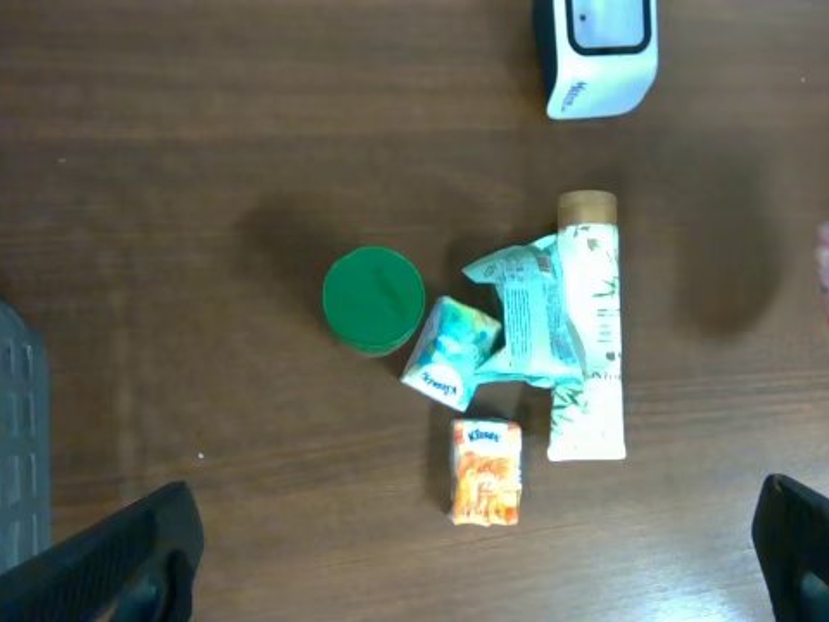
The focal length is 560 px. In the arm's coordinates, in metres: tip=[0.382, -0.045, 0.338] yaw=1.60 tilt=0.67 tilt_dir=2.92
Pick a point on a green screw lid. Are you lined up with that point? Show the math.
Green screw lid: pixel (373, 292)
Going straight down, the gripper lands at: (395, 440)
Offset right in the picture ≈ -0.021 m
Offset up in the picture ≈ 0.096 m
Picture right, in the arm's axes = (cos(yaw), sin(yaw)) = (cos(1.60), sin(1.60)) = (-0.029, 1.000)
Picture up, in the arm's axes = (-sin(yaw), cos(yaw)) = (-1.000, -0.029)
Move = offset right × picture right + offset up × picture up = -0.021 × (-0.029, 1.000) + 0.096 × (-1.000, -0.029) = (-0.095, -0.024) m
New position = tip + move = (0.382, -0.045) + (-0.095, -0.024) = (0.287, -0.069) m
Length of the move = √((-0.095)² + (-0.024)²) = 0.098 m
Lined up (within 0.02 m)? 0.098 ≥ 0.02, so no
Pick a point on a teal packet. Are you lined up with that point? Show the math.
Teal packet: pixel (458, 336)
Going straight down, the gripper lands at: (395, 440)
Offset right in the picture ≈ 0.042 m
Offset up in the picture ≈ 0.077 m
Picture right, in the arm's axes = (cos(yaw), sin(yaw)) = (cos(1.60), sin(1.60)) = (-0.029, 1.000)
Picture up, in the arm's axes = (-sin(yaw), cos(yaw)) = (-1.000, -0.029)
Move = offset right × picture right + offset up × picture up = 0.042 × (-0.029, 1.000) + 0.077 × (-1.000, -0.029) = (-0.078, 0.040) m
New position = tip + move = (0.382, -0.045) + (-0.078, 0.040) = (0.304, -0.005) m
Length of the move = √((-0.078)² + 0.040²) = 0.088 m
Lined up (within 0.02 m)? 0.088 ≥ 0.02, so no
